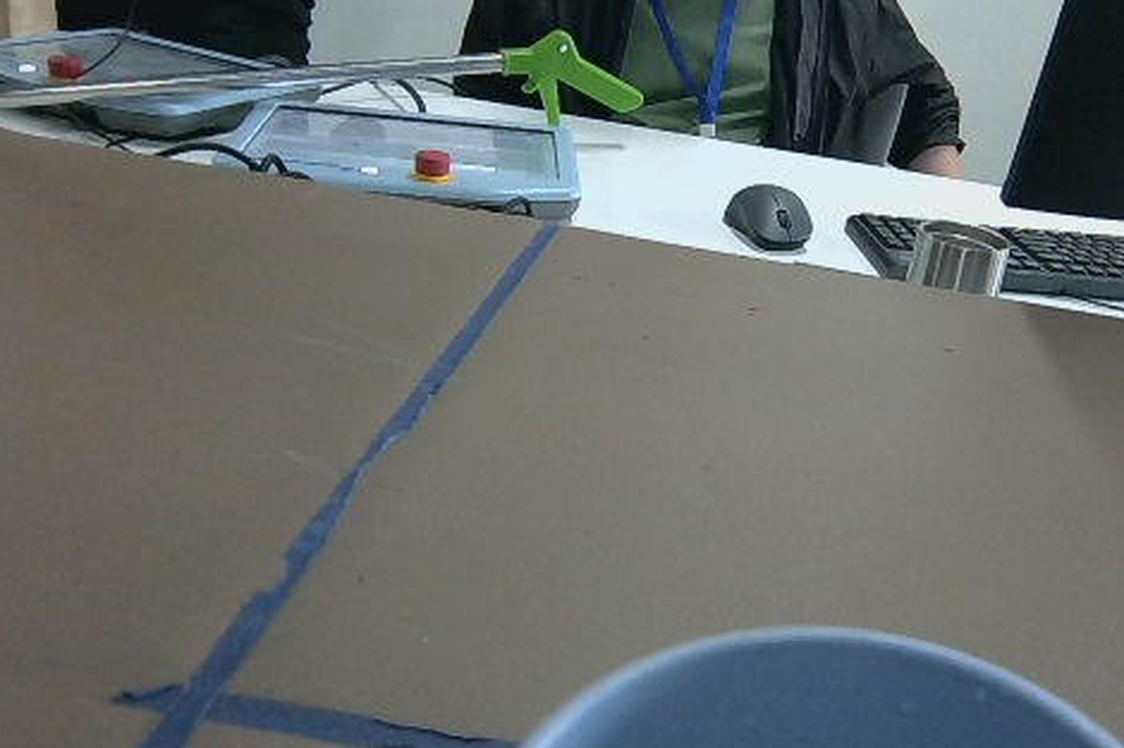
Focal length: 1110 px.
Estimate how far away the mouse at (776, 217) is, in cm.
101.8
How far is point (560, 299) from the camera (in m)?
0.544
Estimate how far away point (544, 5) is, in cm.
135.5
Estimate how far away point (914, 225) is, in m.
1.053
